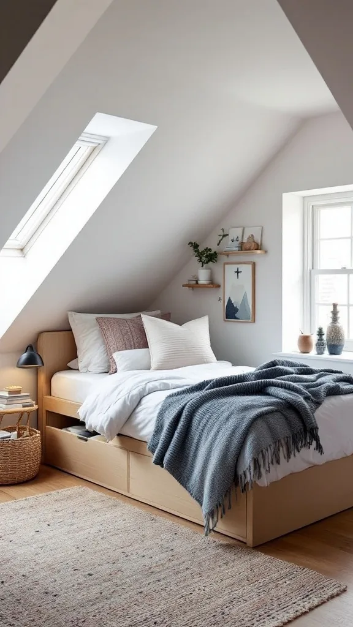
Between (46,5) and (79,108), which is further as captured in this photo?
(79,108)

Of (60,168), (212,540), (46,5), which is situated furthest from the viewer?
(60,168)

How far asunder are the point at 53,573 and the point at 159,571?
46cm

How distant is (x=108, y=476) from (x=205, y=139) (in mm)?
2255

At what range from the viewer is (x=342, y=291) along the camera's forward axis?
474 centimetres

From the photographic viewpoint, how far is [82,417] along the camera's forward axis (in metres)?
4.02

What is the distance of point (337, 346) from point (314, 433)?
1477 millimetres

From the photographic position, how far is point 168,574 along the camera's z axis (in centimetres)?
269

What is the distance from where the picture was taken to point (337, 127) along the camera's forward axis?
434 cm

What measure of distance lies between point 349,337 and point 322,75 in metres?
3.58

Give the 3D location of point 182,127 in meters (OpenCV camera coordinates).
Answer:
(0.04, -1.15, 3.88)

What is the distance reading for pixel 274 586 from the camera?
256 cm

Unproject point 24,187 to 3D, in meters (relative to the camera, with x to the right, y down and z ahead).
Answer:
(-0.87, -0.72, 3.56)

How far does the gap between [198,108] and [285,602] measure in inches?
108

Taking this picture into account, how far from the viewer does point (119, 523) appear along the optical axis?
330 cm

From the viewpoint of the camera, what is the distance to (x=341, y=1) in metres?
1.20

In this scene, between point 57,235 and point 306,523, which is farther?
point 57,235

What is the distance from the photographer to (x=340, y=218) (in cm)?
473

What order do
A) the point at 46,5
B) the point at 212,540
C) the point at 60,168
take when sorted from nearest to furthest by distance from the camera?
the point at 46,5 < the point at 212,540 < the point at 60,168

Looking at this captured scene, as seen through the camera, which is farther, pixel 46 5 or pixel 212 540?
pixel 212 540

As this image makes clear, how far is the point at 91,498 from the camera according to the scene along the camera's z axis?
373cm

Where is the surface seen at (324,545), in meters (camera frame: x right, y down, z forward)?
(0.71, 1.12, 3.02)

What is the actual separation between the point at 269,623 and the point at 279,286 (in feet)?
9.21
